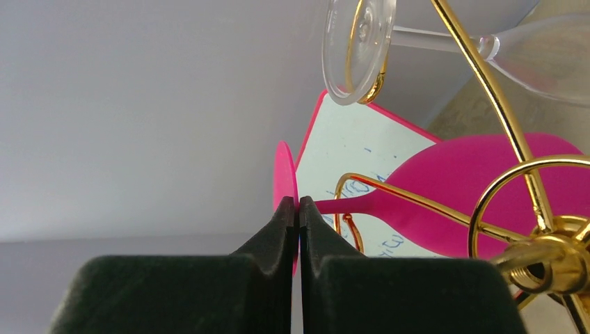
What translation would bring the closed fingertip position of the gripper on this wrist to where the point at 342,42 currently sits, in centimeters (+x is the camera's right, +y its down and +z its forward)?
(2.4, -8.4, 0.9)

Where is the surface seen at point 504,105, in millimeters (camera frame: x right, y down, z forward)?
(63, -21, 93)

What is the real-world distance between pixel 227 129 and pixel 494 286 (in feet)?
1.63

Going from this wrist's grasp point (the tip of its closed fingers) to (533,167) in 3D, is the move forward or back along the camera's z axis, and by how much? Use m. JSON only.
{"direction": "back", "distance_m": 0.063}

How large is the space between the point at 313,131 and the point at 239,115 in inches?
5.14

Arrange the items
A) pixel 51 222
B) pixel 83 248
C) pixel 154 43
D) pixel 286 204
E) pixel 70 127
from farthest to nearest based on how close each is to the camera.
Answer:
1. pixel 83 248
2. pixel 51 222
3. pixel 70 127
4. pixel 154 43
5. pixel 286 204

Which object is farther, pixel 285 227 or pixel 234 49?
pixel 234 49

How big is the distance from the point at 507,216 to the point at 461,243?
0.03 meters

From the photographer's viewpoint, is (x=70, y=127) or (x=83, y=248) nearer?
(x=70, y=127)

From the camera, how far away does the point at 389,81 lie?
46.7 centimetres

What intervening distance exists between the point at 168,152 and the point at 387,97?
386 millimetres

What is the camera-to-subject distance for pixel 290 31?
1.216 feet

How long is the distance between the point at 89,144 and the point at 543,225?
0.57 meters

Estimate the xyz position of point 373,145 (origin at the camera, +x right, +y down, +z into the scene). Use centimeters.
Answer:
(9.3, -3.4, 38.7)

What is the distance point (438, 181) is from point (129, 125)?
456 mm

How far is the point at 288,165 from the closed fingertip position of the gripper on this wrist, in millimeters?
20

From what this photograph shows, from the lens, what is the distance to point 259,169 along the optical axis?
0.62m

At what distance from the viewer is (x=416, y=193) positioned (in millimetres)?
162

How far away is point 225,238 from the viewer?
0.87m

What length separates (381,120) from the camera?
1.176 feet

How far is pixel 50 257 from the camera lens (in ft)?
2.35

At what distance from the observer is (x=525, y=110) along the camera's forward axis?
395 millimetres

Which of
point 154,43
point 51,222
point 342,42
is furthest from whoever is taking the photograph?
point 51,222

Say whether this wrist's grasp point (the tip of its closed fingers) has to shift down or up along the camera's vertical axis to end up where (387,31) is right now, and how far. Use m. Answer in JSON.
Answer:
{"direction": "up", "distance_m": 0.070}

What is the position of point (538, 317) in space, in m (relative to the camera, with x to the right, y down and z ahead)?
(0.300, 0.184, 0.377)

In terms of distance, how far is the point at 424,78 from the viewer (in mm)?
474

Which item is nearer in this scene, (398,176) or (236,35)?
(398,176)
